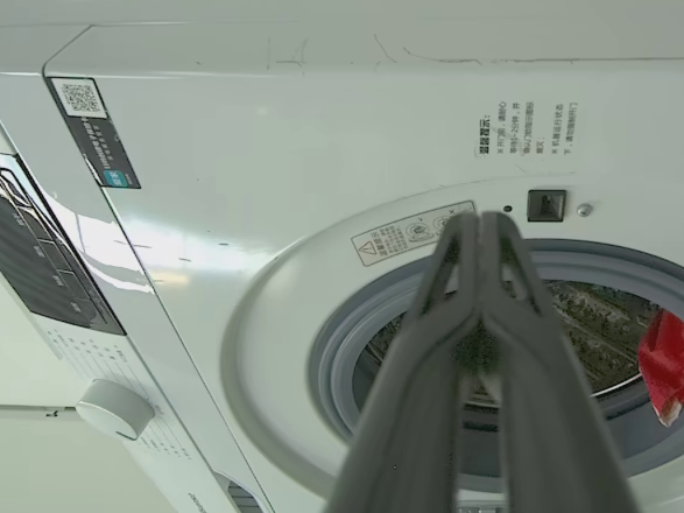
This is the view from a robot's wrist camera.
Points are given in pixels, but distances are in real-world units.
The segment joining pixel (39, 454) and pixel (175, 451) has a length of 1349 mm.
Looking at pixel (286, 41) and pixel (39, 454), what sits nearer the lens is pixel (286, 41).
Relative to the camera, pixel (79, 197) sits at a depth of 352 mm.
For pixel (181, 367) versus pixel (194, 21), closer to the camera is pixel (194, 21).
